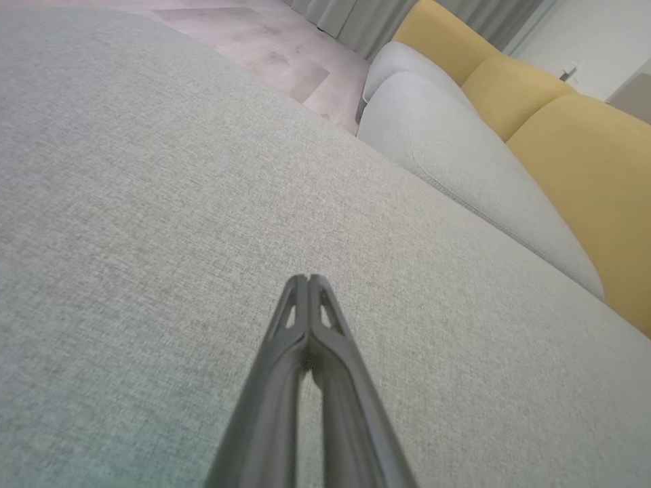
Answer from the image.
In camera coordinates, the spot at 466,85 has a depth of 241 cm.
Checking the spot at 463,134 against the spot at 371,167, the farther from the camera turns out to be the spot at 463,134.
Measured from the camera, the spot at 198,181 is 18 cm away.
The spot at 427,371 has a depth from the camera of 18 cm.
Between the spot at 460,106 and the spot at 362,80, the one closer to the camera is the spot at 460,106.
